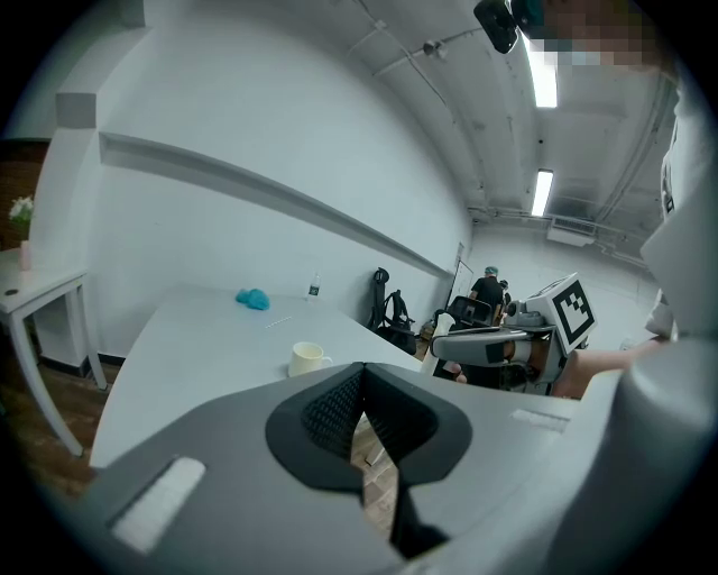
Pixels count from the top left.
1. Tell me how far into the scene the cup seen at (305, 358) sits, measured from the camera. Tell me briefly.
Measured from the camera, the cup seen at (305, 358) is 0.40 metres away.
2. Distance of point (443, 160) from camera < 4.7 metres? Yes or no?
yes
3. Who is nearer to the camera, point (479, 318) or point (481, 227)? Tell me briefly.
The nearer to the camera, of point (479, 318) and point (481, 227), is point (479, 318).
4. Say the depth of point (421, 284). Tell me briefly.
The depth of point (421, 284) is 2.78 metres.
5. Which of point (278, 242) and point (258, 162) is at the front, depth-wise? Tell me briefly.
Between point (278, 242) and point (258, 162), the one more in the foreground is point (258, 162).
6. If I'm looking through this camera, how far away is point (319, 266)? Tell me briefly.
From the lens, point (319, 266) is about 1.45 metres away.
